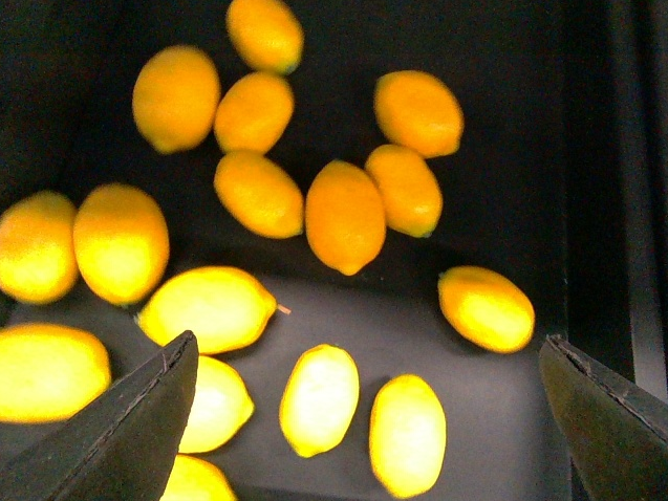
Input: Please report the distance between the lens and the lemon at x=319, y=399. I need it in centimeters. Spell it out.
Output: Twenty-seven centimetres.
Input: What's the distance from my viewpoint to pixel x=336, y=300? I need it in centimeters. Spell it out.
Output: Thirty-four centimetres.
Input: distance camera pixel x=429, y=39
I need it in centimeters. Spell it out.
Output: Forty-five centimetres.
Input: Depth to pixel x=260, y=324, please. I need it in centimeters. Spell it out.
Output: Thirty centimetres.
Input: Looking at this photo, would you say pixel x=18, y=142 is nearer to the camera than pixel x=112, y=148? Write 1 for yes and 0 for no.
Output: 1
